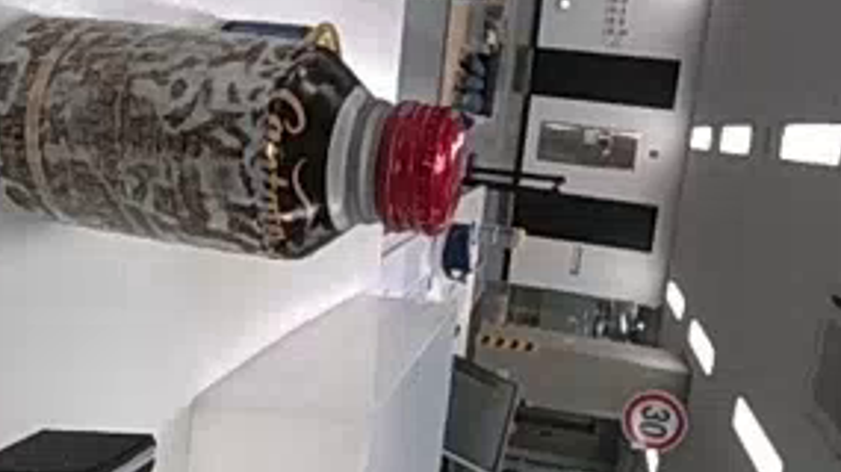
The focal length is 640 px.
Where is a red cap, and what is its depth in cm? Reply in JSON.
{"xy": [423, 160], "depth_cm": 16.2}
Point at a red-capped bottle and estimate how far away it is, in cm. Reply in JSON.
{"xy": [208, 140], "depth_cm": 15.8}
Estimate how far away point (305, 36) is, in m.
0.273
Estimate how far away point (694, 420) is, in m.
7.335
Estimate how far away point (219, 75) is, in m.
0.164
